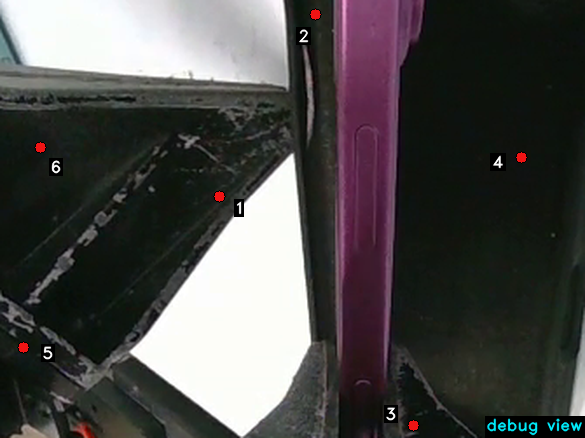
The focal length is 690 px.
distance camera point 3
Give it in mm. 94 millimeters
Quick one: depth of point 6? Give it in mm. 145 millimeters
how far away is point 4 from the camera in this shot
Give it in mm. 134 millimeters
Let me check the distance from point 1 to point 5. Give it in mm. 56 millimeters
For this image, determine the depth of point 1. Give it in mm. 170 millimeters
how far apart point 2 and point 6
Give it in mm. 67 millimeters
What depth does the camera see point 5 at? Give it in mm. 143 millimeters
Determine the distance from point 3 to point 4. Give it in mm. 64 millimeters
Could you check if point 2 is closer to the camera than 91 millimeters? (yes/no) No
